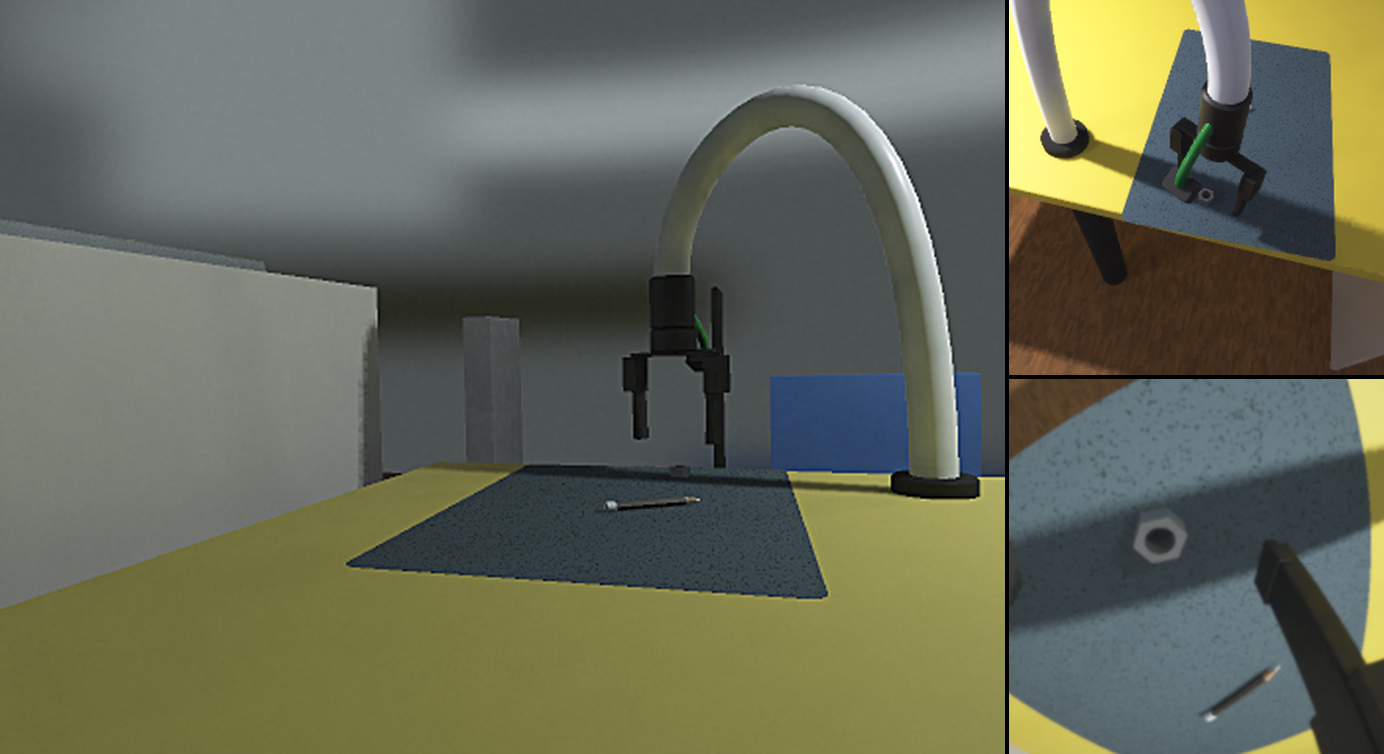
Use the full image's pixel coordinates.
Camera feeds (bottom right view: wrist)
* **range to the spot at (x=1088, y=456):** 5.1 inches
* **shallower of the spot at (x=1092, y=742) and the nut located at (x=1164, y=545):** The nut located at (x=1164, y=545)
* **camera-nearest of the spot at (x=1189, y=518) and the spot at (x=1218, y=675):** The spot at (x=1189, y=518)
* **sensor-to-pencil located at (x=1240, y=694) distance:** 11.3 inches
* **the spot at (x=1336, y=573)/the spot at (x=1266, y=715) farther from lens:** The spot at (x=1266, y=715)
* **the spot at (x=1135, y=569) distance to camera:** 7.0 inches
